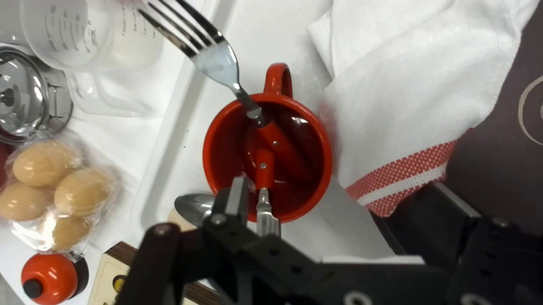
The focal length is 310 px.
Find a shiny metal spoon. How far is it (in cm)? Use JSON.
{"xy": [193, 204], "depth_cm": 28.3}
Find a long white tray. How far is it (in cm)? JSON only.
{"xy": [263, 26], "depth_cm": 27.8}
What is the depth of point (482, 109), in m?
0.14
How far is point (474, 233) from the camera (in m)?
0.11
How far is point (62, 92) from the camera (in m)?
0.32
